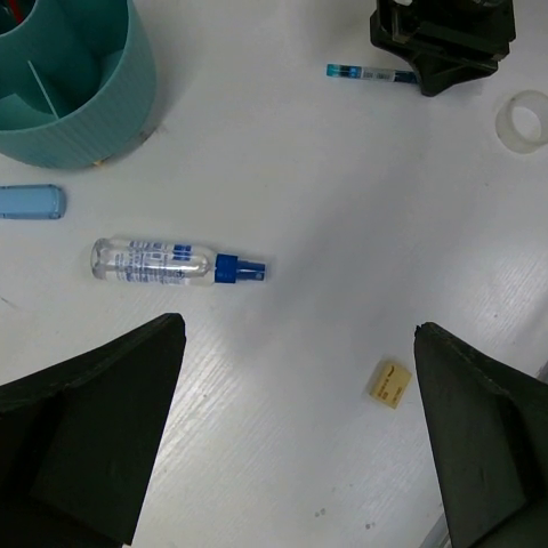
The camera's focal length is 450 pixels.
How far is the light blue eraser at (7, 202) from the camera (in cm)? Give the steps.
Physical size ~ 2.4 cm
Edge pixels: (7, 186), (7, 218)
Size in the image = 218 - 186 = 32 px
Depth = focal length * physical size / size in the image = 450 * 2.4 / 32 = 33.8 cm
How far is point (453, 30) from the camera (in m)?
0.284
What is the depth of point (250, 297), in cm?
36.6
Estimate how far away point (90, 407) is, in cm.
9.0
